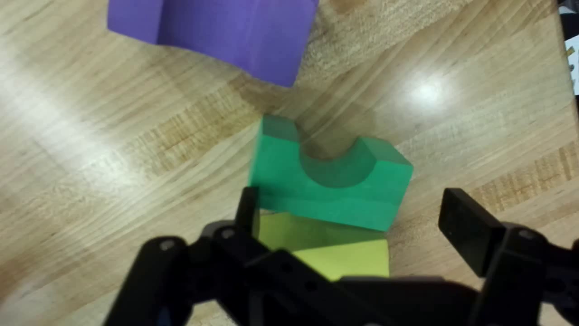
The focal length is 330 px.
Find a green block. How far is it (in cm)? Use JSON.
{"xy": [346, 189], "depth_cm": 15.7}
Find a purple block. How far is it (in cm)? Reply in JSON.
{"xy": [250, 33], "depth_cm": 13.7}
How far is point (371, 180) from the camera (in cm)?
15.6
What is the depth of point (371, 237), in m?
0.171
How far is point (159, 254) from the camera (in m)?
0.100
